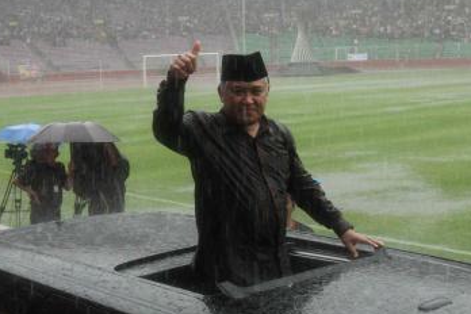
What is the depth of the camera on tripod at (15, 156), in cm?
860.2
